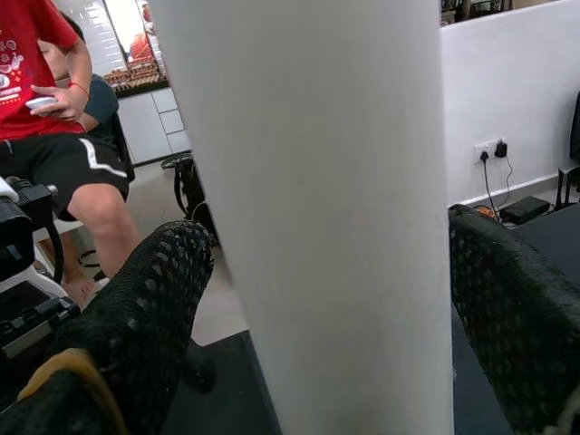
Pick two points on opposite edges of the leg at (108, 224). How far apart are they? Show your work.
Actual size ≈ 9.8 cm
Edge pixels: (92, 234), (128, 212)
Size in pixels = √((128 − 92)² + (234 − 212)²) = 42 px
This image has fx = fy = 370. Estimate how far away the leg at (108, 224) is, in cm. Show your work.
Distance = focal length × actual size ÷ size in pixels = 370 × 9.8 ÷ 42 = 86.3 cm
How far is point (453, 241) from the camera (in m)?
0.084
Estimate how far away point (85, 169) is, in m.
0.903
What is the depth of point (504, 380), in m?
0.069
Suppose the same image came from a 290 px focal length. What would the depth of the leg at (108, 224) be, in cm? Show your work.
Distance = focal length × actual size ÷ size in pixels = 290 × 9.8 ÷ 42 = 67.7 cm
